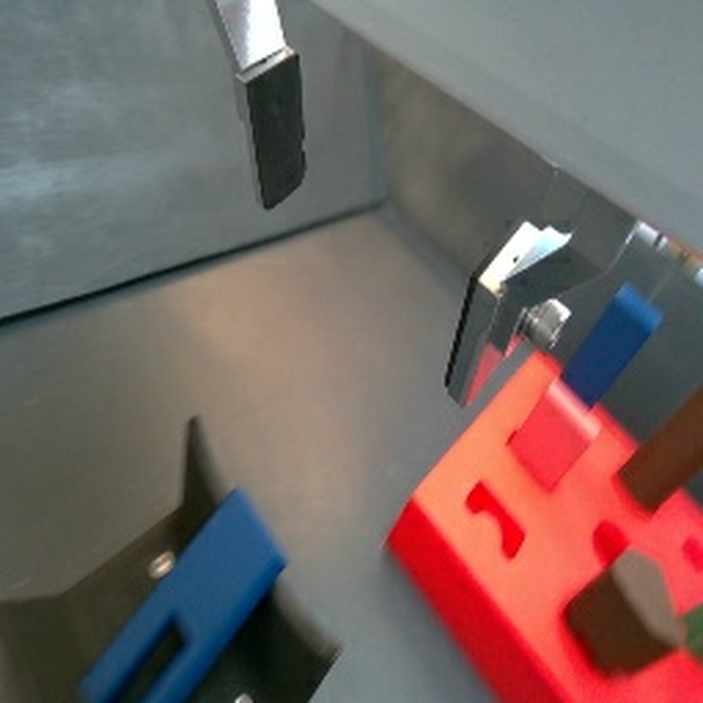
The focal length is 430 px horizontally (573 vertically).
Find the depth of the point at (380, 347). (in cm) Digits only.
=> 44.1
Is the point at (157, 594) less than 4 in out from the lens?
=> No.
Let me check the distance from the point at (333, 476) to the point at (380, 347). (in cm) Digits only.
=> 13.8
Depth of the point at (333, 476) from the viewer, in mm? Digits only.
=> 337
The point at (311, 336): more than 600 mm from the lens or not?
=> No.
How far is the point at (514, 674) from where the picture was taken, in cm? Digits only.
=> 26.5
